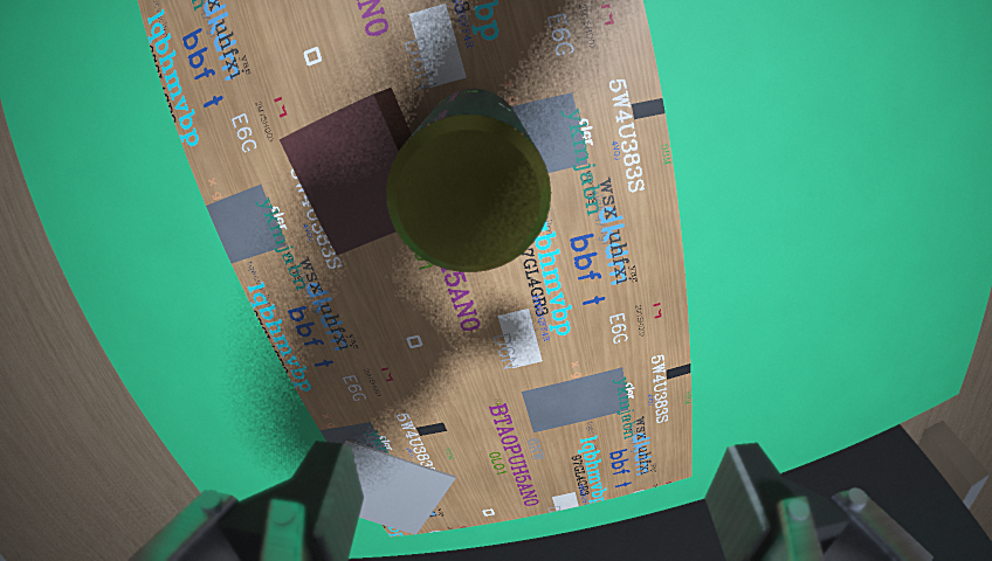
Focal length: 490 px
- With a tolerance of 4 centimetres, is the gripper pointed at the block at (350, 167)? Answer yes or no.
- no
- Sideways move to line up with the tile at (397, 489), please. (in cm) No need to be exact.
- 10 centimetres left
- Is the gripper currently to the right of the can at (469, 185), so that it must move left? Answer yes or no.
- yes
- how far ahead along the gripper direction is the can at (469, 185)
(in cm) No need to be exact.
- 8 centimetres
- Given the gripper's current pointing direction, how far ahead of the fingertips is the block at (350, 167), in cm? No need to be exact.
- 16 centimetres
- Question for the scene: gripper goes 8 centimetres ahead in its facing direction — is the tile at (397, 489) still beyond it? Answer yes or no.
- yes
